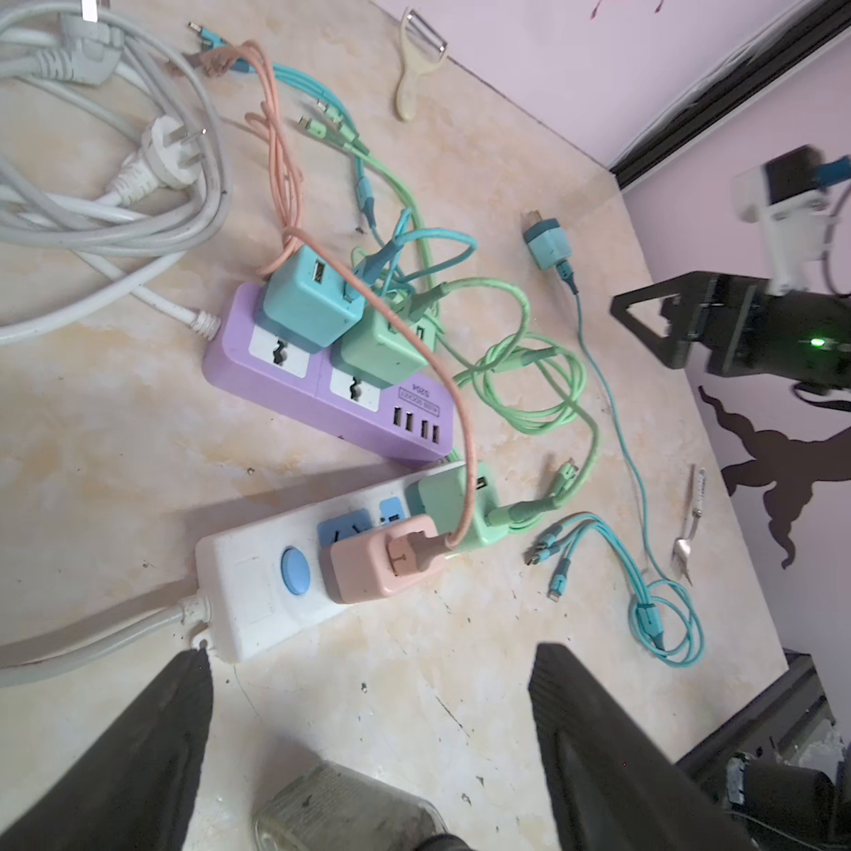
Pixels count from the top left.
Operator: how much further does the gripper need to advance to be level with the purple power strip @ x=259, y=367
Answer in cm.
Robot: 16.7 cm.
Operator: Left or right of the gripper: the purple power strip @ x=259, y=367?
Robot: Left.
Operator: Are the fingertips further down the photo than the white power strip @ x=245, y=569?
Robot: Yes.
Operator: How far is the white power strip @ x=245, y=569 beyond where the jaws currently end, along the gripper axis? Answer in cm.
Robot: 9.7 cm.
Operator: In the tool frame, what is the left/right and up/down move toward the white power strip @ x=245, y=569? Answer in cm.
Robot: Left by 5.3 cm and down by 6.8 cm.
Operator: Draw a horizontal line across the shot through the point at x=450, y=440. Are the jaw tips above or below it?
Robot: Below.
